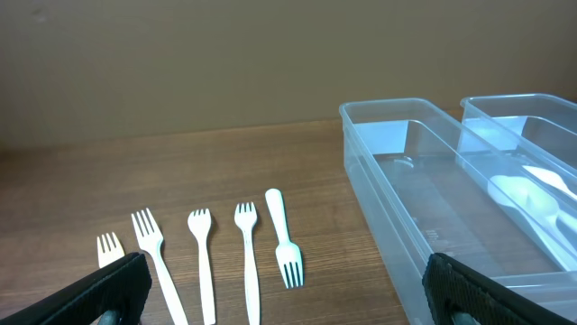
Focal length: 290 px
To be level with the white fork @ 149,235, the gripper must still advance 8.3 inches.
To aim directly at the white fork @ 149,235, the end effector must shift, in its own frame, down.
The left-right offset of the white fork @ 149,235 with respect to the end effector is 6.7 inches left.
